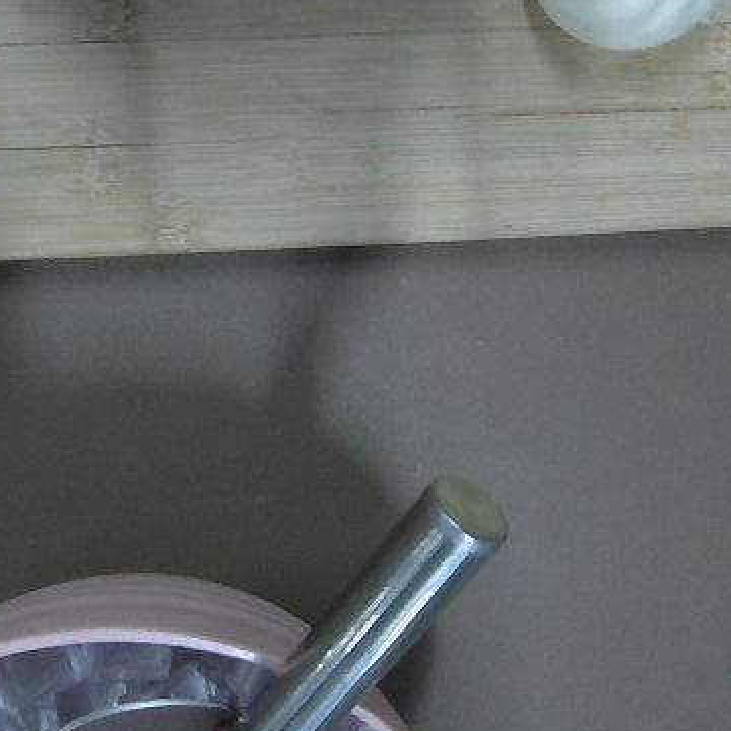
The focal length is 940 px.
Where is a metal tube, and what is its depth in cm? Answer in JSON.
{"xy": [451, 528], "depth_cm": 18.7}
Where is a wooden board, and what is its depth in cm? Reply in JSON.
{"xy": [163, 31], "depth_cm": 27.4}
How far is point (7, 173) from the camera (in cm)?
27.9
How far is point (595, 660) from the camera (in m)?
0.34
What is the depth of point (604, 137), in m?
0.29
